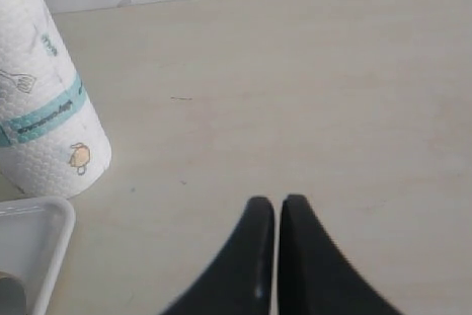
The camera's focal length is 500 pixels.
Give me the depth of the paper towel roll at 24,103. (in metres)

0.342

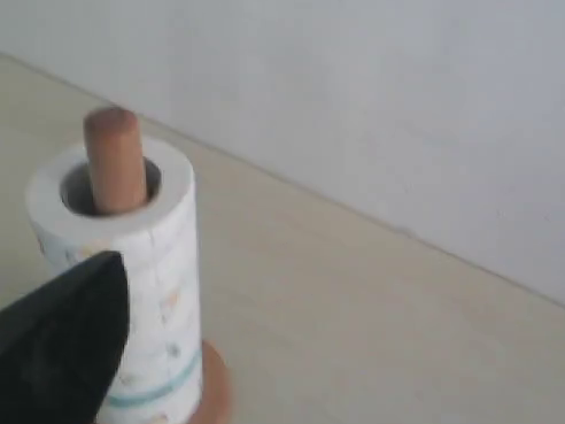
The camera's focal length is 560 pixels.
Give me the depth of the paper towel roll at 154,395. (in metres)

0.397

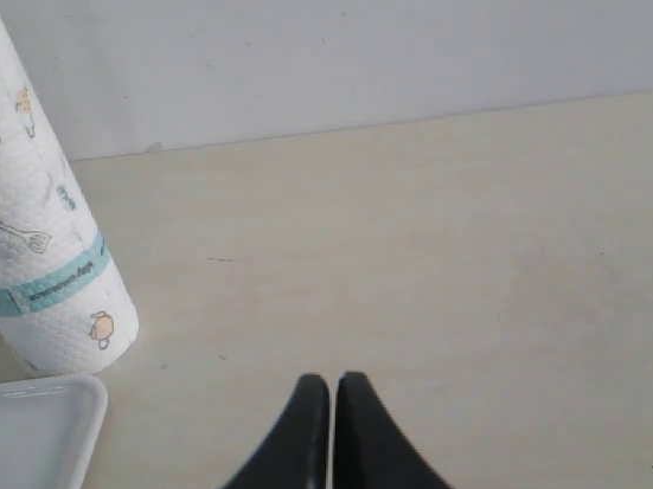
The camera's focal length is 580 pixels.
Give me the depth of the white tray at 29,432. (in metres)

0.362

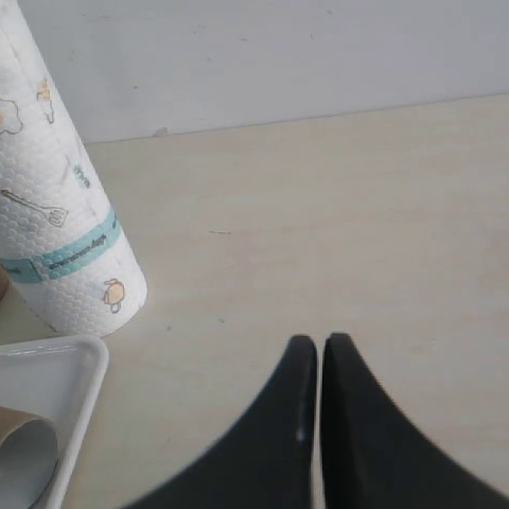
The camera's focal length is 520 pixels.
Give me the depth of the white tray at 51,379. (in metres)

0.369

